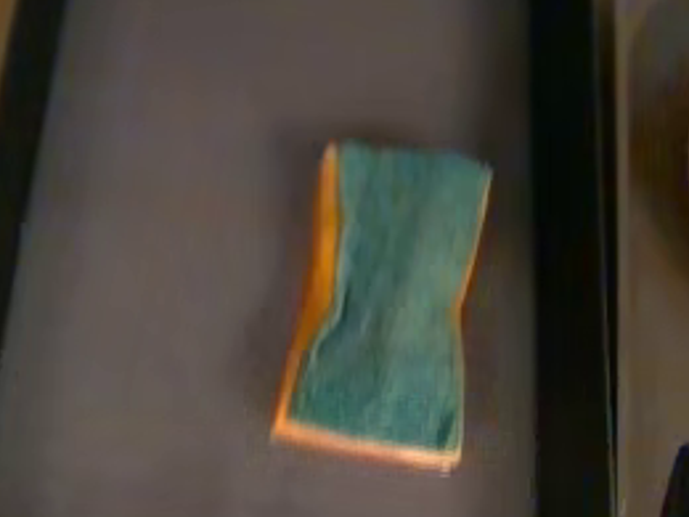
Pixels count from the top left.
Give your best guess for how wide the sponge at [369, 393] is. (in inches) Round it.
~2 inches.
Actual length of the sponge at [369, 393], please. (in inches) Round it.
~4 inches.
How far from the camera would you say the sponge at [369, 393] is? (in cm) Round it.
~25 centimetres.
